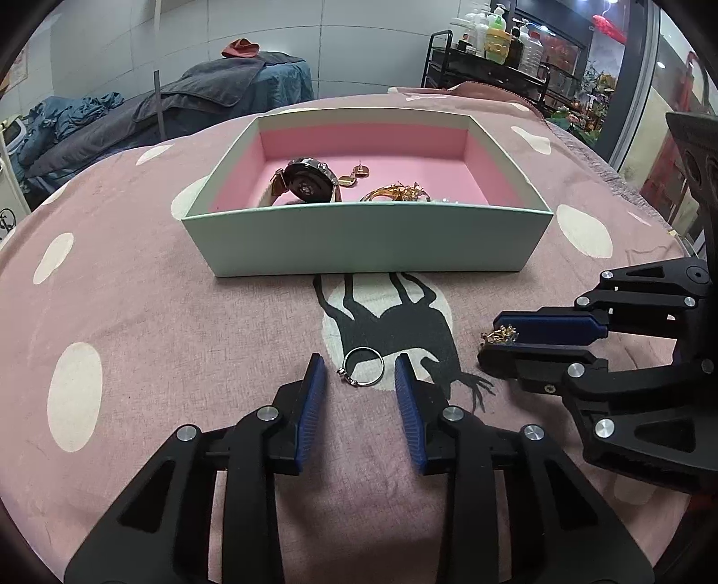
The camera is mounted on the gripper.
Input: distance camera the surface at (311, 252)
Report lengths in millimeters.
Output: Around 143 mm.
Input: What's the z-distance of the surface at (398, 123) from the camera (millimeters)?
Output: I'd say 215 mm.
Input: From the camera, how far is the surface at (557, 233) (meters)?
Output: It's about 0.179 m away.
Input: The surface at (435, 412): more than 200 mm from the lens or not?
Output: no
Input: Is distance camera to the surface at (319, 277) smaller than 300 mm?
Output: yes
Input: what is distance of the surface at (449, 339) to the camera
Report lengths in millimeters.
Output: Around 132 mm.
